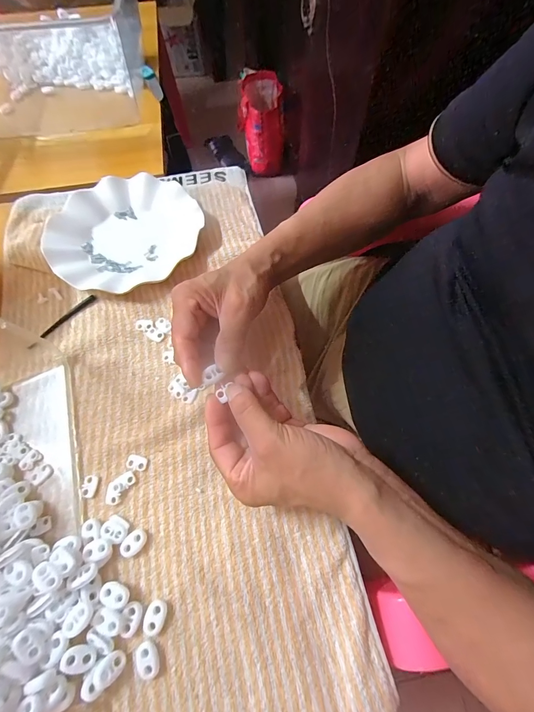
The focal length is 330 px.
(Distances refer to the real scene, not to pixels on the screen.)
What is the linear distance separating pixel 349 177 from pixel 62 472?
1.381 feet

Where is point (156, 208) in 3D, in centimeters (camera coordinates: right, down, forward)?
(-14.6, -19.7, 43.4)

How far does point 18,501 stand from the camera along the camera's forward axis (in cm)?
28.1

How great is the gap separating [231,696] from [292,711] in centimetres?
4.4

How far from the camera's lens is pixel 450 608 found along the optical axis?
0.212 metres

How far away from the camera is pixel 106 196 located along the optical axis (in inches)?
17.13

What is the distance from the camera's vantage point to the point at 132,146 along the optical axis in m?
0.513

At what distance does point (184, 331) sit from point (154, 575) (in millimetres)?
200

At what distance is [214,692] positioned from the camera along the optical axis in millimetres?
240

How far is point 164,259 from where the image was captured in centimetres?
40.3

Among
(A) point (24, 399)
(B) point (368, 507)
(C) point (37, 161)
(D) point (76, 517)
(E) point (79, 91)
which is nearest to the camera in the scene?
(B) point (368, 507)

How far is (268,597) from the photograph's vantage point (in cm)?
26.3

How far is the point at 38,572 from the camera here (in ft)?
0.814

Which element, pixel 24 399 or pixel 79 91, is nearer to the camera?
pixel 24 399

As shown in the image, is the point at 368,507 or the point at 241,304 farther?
the point at 241,304

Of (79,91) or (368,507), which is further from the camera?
(79,91)

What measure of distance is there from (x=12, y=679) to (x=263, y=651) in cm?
17.0

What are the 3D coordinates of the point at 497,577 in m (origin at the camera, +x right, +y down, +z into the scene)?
(0.152, 0.146, 0.217)

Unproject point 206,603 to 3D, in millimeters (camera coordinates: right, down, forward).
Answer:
(-47, 195, 262)

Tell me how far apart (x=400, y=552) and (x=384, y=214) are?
1.062ft

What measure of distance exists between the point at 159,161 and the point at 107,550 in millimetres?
506

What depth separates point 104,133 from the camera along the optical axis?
0.514 meters

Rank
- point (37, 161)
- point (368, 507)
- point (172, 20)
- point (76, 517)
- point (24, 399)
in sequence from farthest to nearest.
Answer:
point (172, 20)
point (37, 161)
point (24, 399)
point (76, 517)
point (368, 507)
